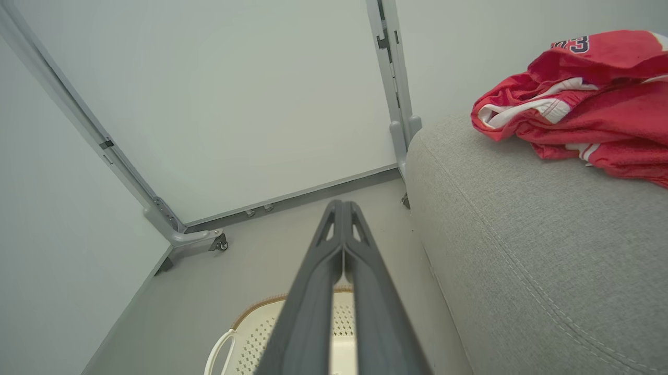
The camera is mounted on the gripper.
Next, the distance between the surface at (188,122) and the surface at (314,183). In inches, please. 19 inches.
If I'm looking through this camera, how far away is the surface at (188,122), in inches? 34 inches.
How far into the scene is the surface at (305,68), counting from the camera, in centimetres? 78 centimetres.
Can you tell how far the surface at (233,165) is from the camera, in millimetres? 948 millimetres.
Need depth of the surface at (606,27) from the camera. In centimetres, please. 70 centimetres.
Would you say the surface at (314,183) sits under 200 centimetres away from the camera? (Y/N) Y.
